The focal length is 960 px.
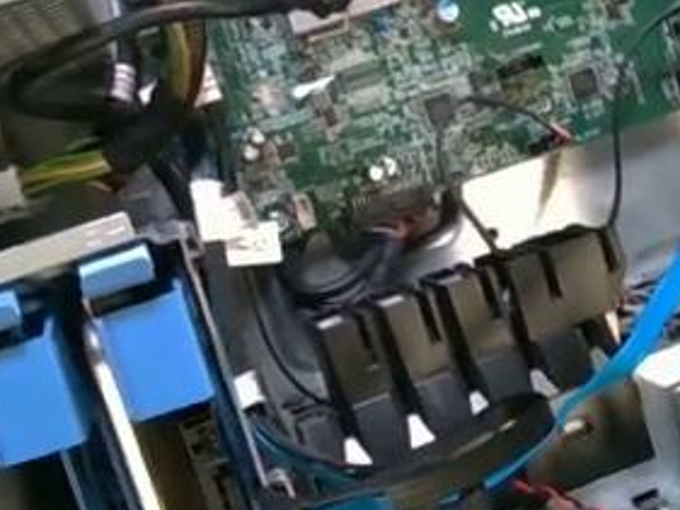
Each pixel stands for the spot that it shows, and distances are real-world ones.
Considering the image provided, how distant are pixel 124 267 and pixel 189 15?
0.280ft

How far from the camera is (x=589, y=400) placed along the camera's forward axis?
30.2 cm

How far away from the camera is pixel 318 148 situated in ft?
1.184

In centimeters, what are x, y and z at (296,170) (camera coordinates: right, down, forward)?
(-1.7, -3.2, 36.0)

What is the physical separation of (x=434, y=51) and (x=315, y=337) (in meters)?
0.129

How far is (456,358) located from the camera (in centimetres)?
30.0

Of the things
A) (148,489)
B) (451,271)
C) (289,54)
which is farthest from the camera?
(289,54)

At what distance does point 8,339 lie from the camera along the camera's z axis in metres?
0.216

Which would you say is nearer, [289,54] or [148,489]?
[148,489]

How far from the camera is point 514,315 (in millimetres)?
304

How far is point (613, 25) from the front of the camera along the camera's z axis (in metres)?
0.379

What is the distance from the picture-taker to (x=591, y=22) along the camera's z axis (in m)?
0.377

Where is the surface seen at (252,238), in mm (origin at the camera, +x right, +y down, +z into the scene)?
(-28, -5, 302)

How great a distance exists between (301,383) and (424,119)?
0.370 ft

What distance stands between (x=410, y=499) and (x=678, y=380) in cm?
14.4

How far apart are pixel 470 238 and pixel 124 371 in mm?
202

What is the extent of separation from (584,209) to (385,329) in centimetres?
14.3

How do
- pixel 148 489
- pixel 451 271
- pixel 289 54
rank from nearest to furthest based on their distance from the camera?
pixel 148 489
pixel 451 271
pixel 289 54

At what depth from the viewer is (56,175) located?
0.271 m

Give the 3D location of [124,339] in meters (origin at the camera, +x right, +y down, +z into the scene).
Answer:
(-0.050, 0.020, 0.218)

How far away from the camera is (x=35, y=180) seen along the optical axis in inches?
10.57
